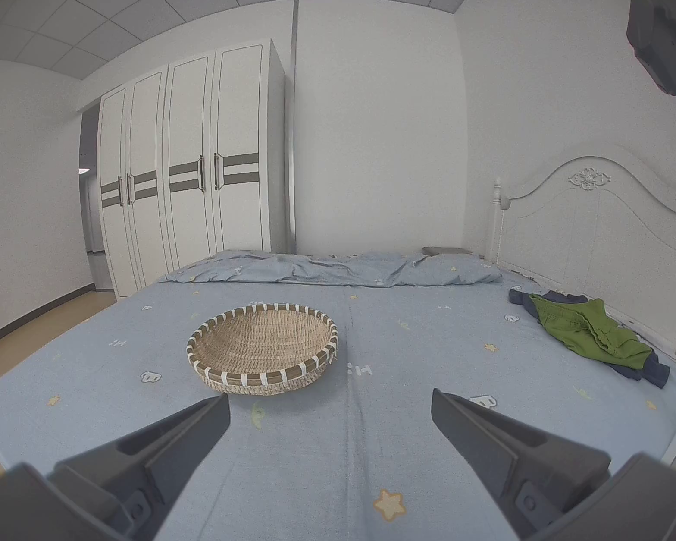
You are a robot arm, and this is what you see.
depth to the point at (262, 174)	1294 millimetres
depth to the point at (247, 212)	1347 millimetres
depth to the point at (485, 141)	1417 millimetres
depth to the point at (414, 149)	1739 millimetres
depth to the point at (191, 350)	311 millimetres
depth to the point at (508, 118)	1098 millimetres
